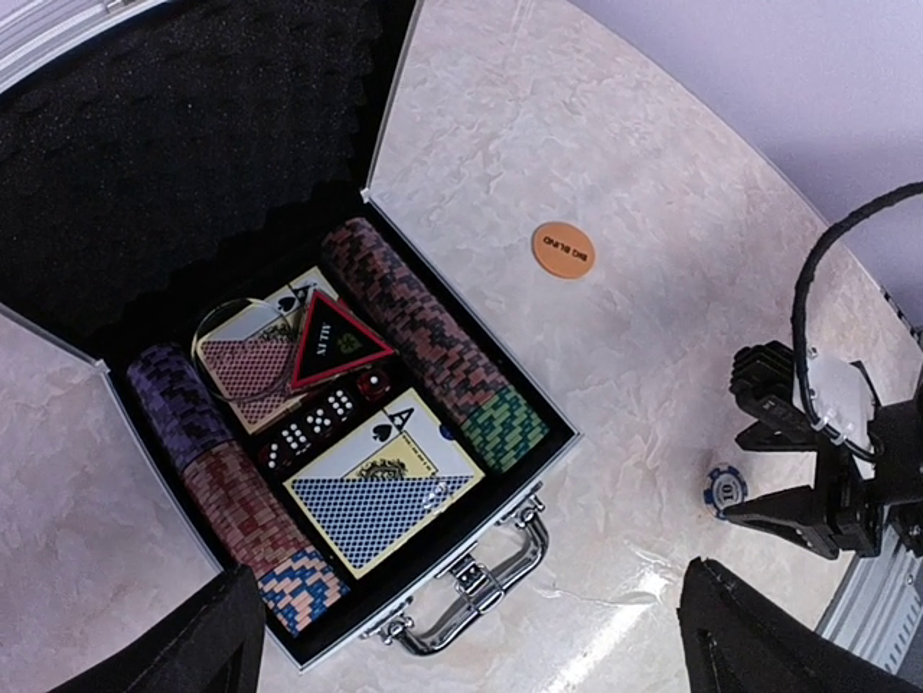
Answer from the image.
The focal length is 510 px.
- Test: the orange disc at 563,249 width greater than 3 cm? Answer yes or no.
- yes
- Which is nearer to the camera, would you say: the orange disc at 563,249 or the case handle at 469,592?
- the case handle
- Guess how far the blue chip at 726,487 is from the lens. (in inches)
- 12.6 in
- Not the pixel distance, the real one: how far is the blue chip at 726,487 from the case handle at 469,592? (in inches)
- 7.8 in
